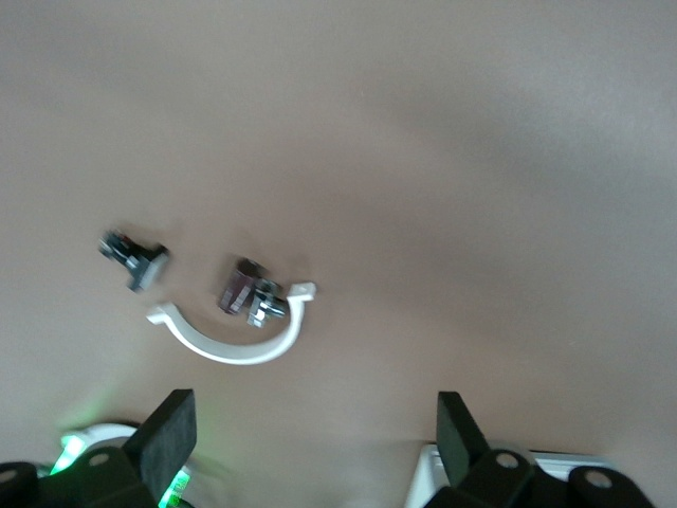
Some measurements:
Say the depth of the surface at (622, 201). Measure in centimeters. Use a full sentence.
The range from the camera to the surface at (622, 201) is 40.2 cm.
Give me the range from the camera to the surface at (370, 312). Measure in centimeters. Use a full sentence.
The range from the camera to the surface at (370, 312) is 48.5 cm.
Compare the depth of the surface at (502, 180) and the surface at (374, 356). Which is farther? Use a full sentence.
Seen from the camera, of the surface at (502, 180) and the surface at (374, 356) the further one is the surface at (374, 356).
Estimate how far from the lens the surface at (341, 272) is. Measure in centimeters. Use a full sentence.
The surface at (341, 272) appears at a camera distance of 45.7 cm.
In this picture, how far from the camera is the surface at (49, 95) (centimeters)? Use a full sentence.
The surface at (49, 95) has a depth from the camera of 37.0 cm.
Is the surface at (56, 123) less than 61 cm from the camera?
Yes.
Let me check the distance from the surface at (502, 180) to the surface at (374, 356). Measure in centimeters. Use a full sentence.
The straight-line distance between the surface at (502, 180) and the surface at (374, 356) is 26.2 cm.
